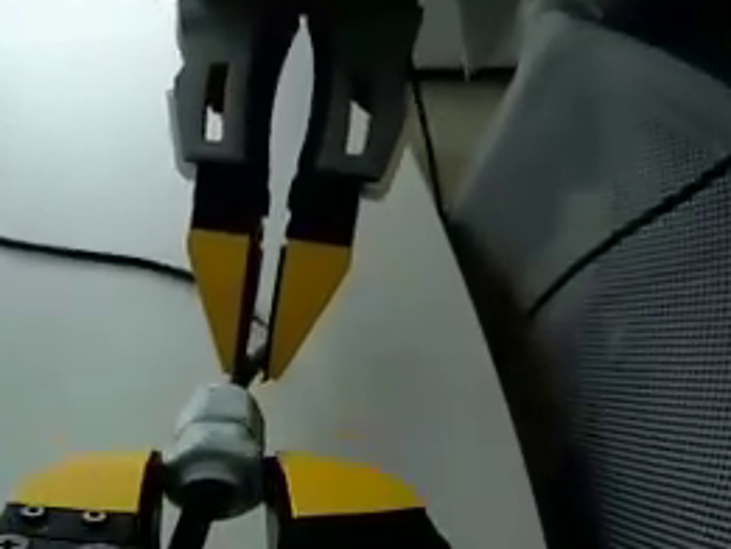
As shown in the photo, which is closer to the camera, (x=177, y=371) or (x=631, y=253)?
(x=631, y=253)

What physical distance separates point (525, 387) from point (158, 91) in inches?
19.58

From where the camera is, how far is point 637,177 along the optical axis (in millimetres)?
273

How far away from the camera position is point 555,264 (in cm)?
32.2

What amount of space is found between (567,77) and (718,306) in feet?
0.565

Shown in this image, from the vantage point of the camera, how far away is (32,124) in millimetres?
532

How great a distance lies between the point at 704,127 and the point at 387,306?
206mm

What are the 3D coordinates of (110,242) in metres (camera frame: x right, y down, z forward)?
(-0.178, -0.020, 0.389)

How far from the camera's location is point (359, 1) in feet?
0.602

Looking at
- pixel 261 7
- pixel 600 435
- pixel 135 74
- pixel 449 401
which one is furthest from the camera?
pixel 135 74

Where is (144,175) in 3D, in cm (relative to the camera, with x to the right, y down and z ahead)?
(-18.2, -8.2, 46.1)

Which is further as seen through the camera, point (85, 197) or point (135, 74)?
point (135, 74)

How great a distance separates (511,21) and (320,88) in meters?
0.132

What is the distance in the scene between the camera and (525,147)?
1.187ft

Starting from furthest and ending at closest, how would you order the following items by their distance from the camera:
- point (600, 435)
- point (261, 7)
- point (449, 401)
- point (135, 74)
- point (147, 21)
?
point (147, 21) → point (135, 74) → point (449, 401) → point (600, 435) → point (261, 7)

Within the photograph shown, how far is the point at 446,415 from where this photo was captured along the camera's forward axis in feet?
0.981

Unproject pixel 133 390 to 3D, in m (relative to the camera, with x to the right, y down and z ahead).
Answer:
(-0.120, 0.065, 0.295)

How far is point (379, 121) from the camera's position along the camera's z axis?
0.615 feet

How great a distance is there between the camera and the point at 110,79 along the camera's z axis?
24.82 inches

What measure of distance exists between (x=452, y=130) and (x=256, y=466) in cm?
204.1

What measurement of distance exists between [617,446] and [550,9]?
262mm

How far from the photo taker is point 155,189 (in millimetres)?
447
